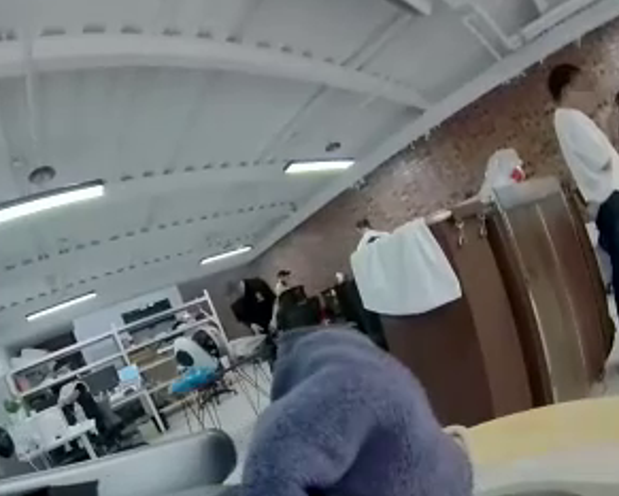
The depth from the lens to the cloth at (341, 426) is 0.3 feet.
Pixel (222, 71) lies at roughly 7.9 feet from the camera.
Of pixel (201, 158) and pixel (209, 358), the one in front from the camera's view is pixel (209, 358).
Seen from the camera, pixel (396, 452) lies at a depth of 0.3 feet.
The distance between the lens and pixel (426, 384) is 3.1 feet.
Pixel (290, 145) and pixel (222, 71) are 5.5 feet apart.
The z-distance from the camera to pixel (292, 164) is 12.0 feet.
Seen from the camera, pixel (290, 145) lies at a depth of 13.2 feet.
